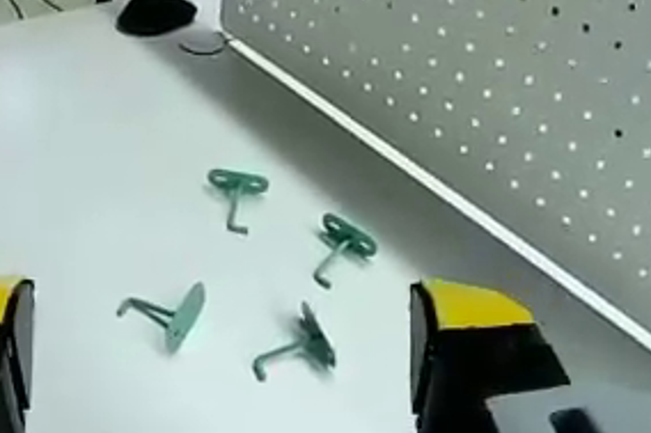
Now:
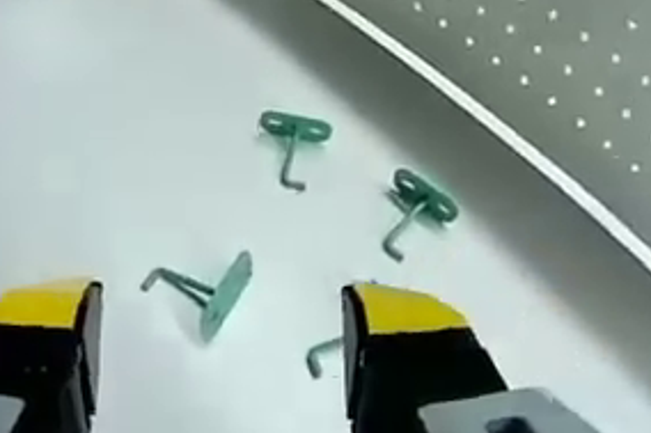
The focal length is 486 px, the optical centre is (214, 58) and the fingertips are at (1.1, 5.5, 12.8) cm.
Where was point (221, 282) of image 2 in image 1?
[179, 307]
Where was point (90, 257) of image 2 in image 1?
[70, 289]
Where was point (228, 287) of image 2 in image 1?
[185, 311]
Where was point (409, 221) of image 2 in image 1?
[335, 255]
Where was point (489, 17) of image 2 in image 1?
[409, 77]
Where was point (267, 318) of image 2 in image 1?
[218, 335]
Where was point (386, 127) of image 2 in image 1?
[316, 178]
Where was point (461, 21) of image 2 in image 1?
[384, 84]
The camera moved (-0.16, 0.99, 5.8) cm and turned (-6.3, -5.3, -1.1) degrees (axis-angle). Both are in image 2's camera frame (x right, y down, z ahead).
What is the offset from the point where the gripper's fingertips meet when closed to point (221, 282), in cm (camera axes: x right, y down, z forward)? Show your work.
In image 1: (179, 307)
Lens distortion: too large to triangulate
Estimated depth ~ 20.0 cm
Right of the camera ~ 0.3 cm
Down from the camera ~ 10.0 cm
Offset = (right, down, depth) - fingertips = (0.3, 10.0, 20.0) - (1.1, 5.5, 12.8) = (-0.8, 4.5, 7.2) cm
Would the fingertips close on that exact spot? no
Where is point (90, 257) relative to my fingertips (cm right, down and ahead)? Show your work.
In image 1: (70, 289)
Lens distortion: too large to triangulate
Estimated depth ~ 22.3 cm
Right of the camera ~ -6.2 cm
Down from the camera ~ 10.0 cm
Offset = (right, down, depth) - fingertips = (-6.2, 10.0, 22.3) - (1.1, 5.5, 12.8) = (-7.3, 4.5, 9.5) cm
Would the fingertips close on that exact spot? no
